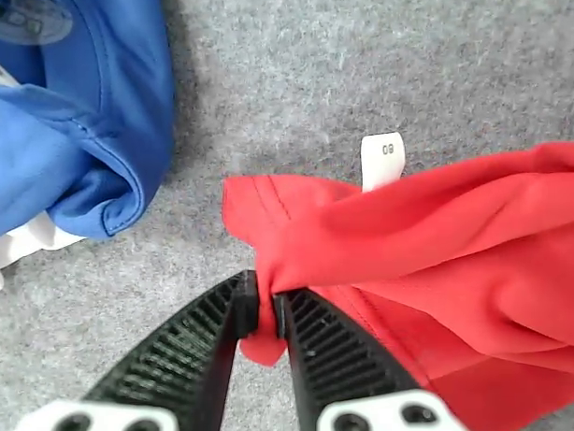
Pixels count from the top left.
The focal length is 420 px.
(1) Can you tell if the point at (172, 170) is more than 9 centimeters away from the camera? Write 1 for yes and 0 for no.
Solution: 1
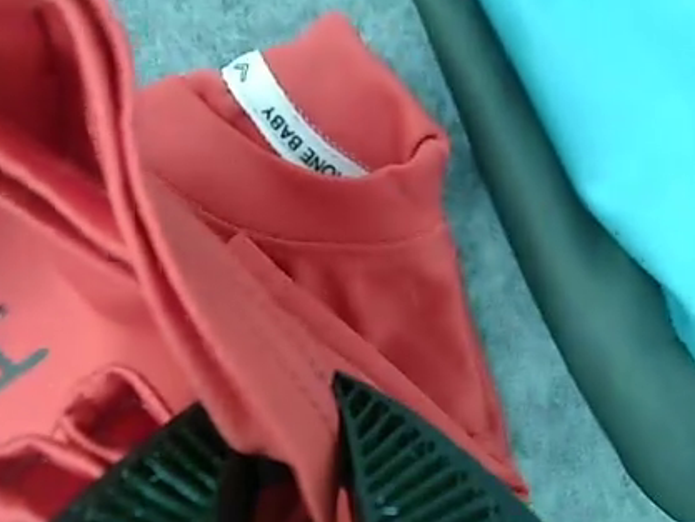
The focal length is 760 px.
(2) Can you tell if the point at (517, 444) is more than 9 centimeters away from the camera? Write 1 for yes and 0 for no.
Solution: 1
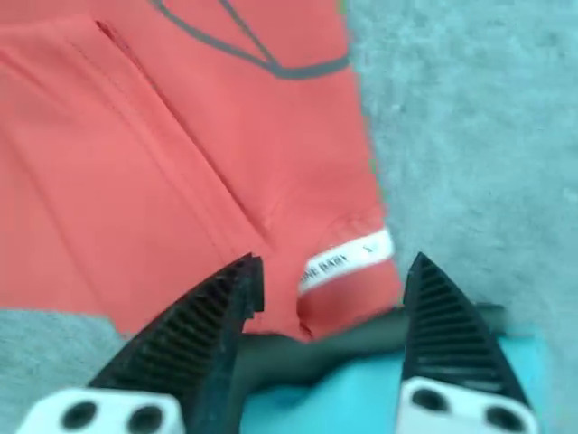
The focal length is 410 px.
(3) Can you tell if the point at (525, 326) is more than 40 centimeters away from the camera? Write 1 for yes and 0 for no.
Solution: 0
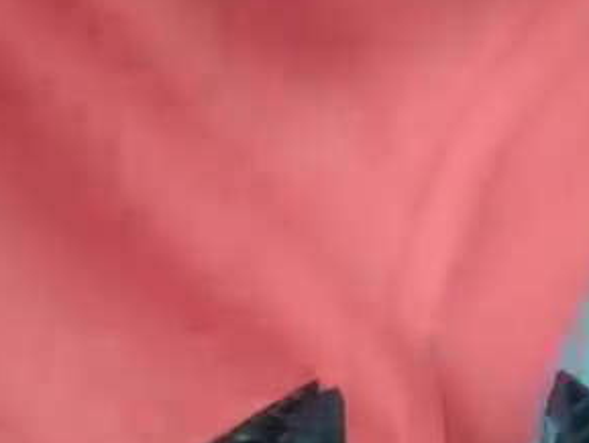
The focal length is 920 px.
(4) Can you tell if the point at (168, 9) is more than 20 centimeters away from the camera? Write 1 for yes and 0 for no.
Solution: 0
